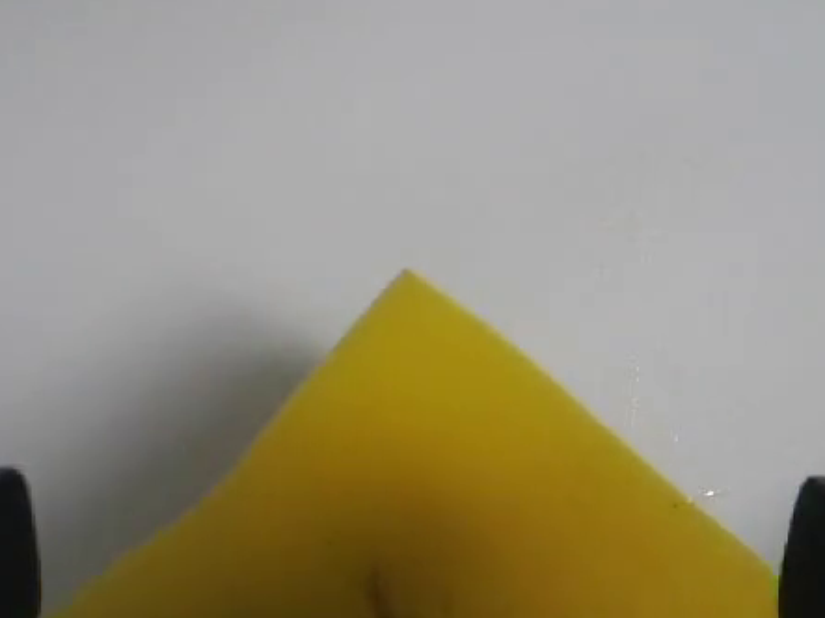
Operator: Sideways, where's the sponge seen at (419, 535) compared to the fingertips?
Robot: Right by 0.3 cm.
